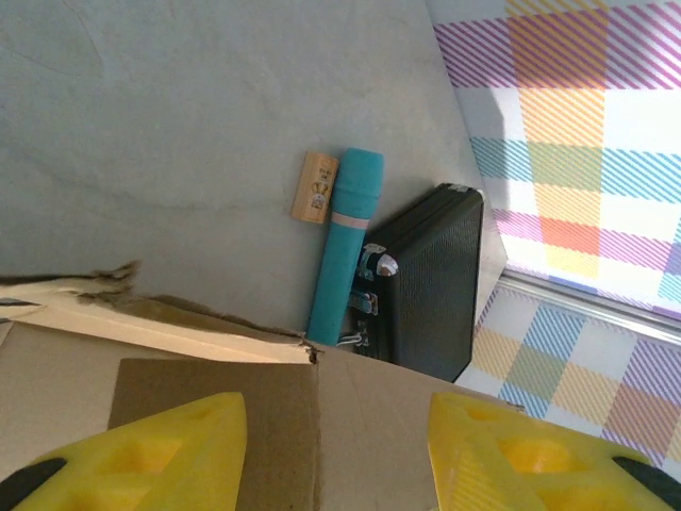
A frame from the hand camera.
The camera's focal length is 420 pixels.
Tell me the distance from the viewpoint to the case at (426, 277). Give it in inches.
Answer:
~18.0 inches
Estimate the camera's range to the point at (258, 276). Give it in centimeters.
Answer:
~36.5 centimeters
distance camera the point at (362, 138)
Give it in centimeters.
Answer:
~41.7 centimeters
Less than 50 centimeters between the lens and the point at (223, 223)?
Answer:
Yes
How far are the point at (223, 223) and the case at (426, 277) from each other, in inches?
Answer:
~9.2 inches
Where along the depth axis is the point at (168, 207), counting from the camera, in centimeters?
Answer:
~28.7 centimeters
